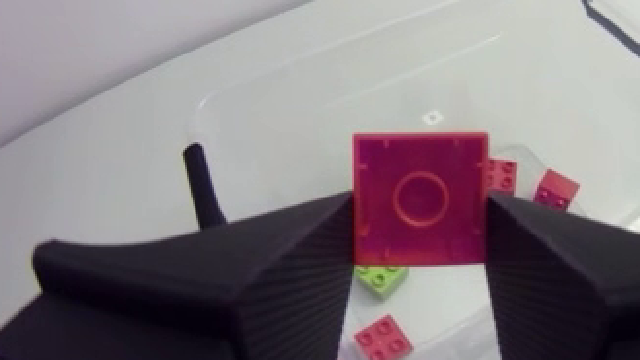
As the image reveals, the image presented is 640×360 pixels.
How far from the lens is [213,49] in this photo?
1.828ft

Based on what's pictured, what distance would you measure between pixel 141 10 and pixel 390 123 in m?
0.39

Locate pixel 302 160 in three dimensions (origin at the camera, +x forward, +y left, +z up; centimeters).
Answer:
(30.3, 1.2, 1.3)

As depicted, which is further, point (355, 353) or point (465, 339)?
point (355, 353)

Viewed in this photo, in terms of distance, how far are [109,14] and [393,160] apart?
52.3 centimetres

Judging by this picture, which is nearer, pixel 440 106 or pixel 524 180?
pixel 440 106

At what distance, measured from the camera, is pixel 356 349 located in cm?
32.6

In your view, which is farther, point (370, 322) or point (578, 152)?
point (578, 152)

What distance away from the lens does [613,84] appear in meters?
0.26

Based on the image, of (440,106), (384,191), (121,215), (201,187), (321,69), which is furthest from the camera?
(121,215)

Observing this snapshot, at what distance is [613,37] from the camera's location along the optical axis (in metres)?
0.24

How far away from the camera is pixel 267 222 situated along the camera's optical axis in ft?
0.26

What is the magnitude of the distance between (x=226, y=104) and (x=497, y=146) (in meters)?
0.26

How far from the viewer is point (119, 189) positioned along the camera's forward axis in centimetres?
46.1

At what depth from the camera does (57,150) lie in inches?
20.42

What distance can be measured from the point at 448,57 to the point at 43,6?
1.587ft

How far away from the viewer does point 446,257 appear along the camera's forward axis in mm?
102

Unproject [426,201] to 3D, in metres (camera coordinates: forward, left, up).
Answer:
(0.101, -0.025, -0.005)

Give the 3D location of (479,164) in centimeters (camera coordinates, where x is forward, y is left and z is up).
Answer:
(9.9, -3.7, 0.3)

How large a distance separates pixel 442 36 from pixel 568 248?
239mm

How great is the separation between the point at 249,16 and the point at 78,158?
0.989 ft

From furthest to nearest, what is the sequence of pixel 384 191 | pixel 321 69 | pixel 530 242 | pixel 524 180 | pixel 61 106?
1. pixel 61 106
2. pixel 524 180
3. pixel 321 69
4. pixel 384 191
5. pixel 530 242

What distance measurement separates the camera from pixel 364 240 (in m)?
0.11
